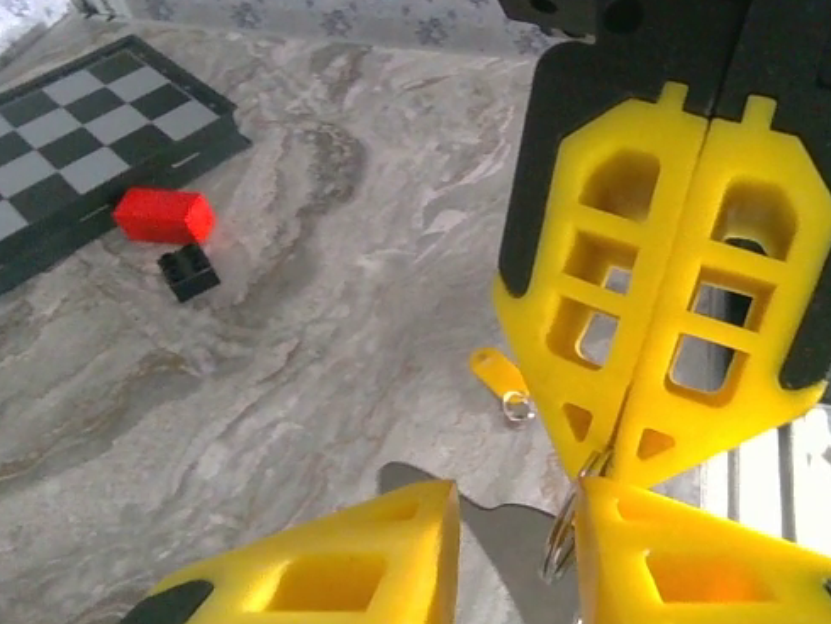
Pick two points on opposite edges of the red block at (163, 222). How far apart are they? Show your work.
Physical span ≈ 3.9 cm
Edge pixels: (162, 241), (166, 190)
Span in pixels = √((166 − 162)² + (241 − 190)²) = 51 px
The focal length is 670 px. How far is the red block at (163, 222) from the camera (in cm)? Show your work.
Distance = focal length × physical span / span in pixels = 670 × 3.9 / 51 = 51.2 cm
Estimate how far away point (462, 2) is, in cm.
71.9
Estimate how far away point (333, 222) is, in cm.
52.1
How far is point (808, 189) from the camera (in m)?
0.09
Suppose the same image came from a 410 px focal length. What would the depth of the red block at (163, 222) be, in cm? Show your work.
Distance = focal length × physical span / span in pixels = 410 × 3.9 / 51 = 31.4 cm
